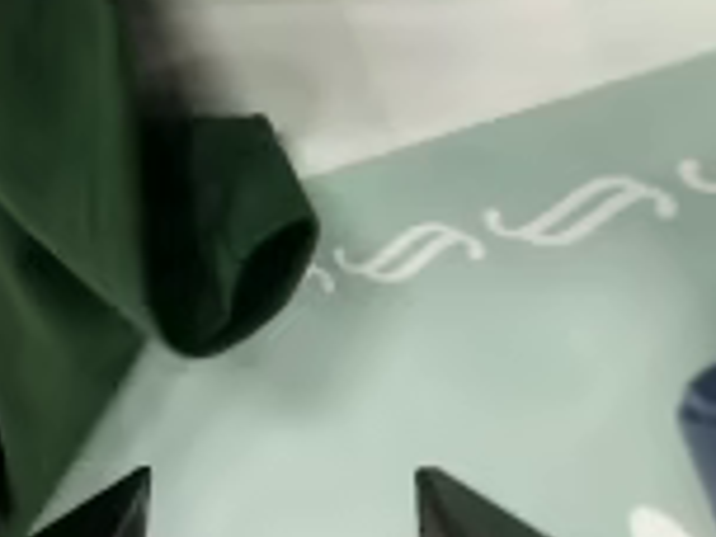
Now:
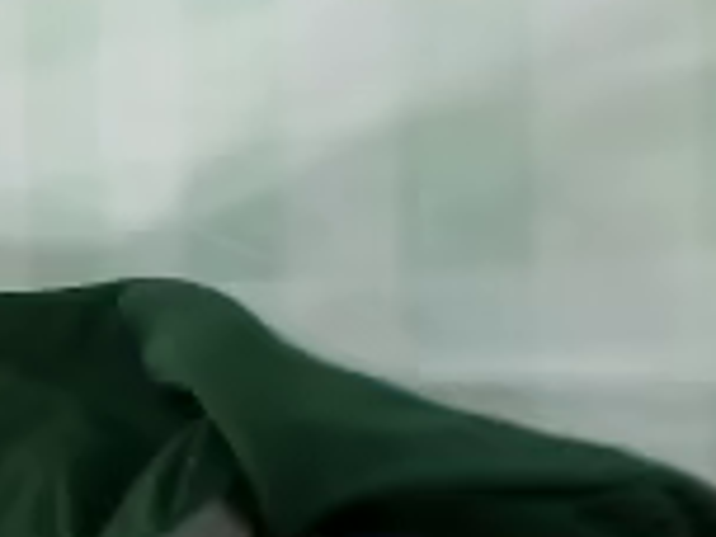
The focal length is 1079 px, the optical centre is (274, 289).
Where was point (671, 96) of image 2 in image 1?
out of view
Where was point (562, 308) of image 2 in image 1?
out of view
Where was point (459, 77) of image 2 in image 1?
out of view
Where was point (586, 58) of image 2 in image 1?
out of view
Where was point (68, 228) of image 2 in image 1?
out of view
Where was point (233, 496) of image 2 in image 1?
on the gripper
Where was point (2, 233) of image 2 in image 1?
out of view
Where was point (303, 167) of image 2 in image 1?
out of view
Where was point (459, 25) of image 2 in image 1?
out of view
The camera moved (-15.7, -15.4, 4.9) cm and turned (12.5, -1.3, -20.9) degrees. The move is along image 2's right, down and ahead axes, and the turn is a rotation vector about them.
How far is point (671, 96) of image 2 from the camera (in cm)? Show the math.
Match in image 1: out of view, so can't triangulate
Depth ≈ 22.9 cm
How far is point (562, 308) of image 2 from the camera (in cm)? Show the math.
Match in image 1: out of view, so can't triangulate
Depth ≈ 24.7 cm
